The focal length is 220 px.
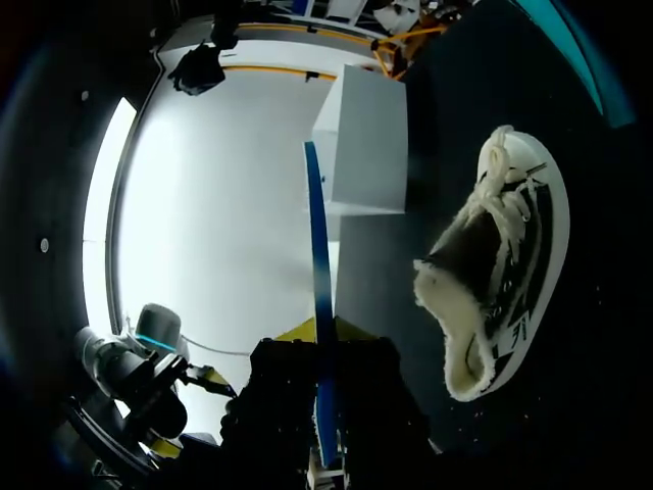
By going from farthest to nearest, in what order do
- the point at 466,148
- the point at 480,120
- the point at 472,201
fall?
1. the point at 466,148
2. the point at 480,120
3. the point at 472,201

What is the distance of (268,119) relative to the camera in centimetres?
156.2

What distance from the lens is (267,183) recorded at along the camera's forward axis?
1.568 metres

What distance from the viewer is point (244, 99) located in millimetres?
1505

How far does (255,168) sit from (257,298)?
3.278ft

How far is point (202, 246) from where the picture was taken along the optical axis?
4.763 ft

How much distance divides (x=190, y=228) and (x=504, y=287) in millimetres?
1771

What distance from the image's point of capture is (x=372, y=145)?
347 millimetres

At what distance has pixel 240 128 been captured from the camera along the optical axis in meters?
1.506

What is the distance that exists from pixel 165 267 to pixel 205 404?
52.54 inches

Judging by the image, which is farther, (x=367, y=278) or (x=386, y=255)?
(x=367, y=278)

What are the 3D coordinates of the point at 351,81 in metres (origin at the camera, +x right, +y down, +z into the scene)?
(0.046, -0.307, 0.326)

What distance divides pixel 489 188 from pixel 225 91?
2164mm

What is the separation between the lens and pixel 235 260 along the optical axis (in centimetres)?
151.6

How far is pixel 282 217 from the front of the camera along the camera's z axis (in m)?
1.598

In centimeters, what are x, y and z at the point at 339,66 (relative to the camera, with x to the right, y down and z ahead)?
(12.1, -177.0, 164.7)

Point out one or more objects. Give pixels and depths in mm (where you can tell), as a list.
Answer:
- fleece-lined shoe (501, 265): 102 mm
- insole (318, 276)

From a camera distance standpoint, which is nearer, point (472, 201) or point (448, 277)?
point (448, 277)
